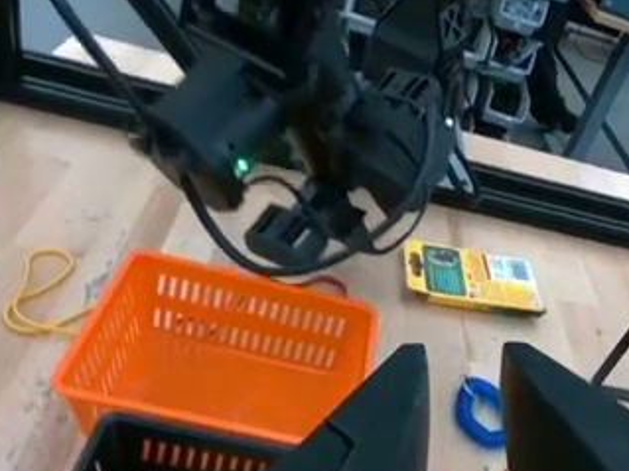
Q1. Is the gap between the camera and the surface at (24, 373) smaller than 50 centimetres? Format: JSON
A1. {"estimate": true}

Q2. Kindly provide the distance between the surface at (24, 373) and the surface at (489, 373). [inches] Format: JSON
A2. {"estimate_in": 11.9}

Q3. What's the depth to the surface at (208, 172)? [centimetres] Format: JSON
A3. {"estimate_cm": 33.8}

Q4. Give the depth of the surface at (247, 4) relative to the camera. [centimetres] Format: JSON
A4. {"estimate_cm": 32.1}

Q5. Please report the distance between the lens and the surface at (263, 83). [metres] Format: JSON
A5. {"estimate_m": 0.345}

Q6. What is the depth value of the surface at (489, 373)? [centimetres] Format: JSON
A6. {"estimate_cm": 45.6}

